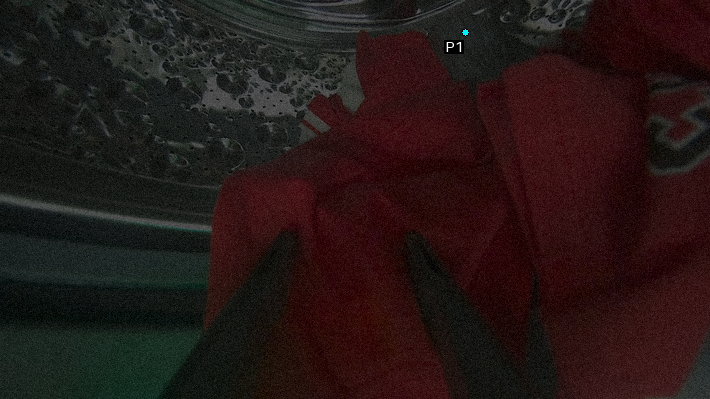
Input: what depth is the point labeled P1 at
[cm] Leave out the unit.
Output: 21.5
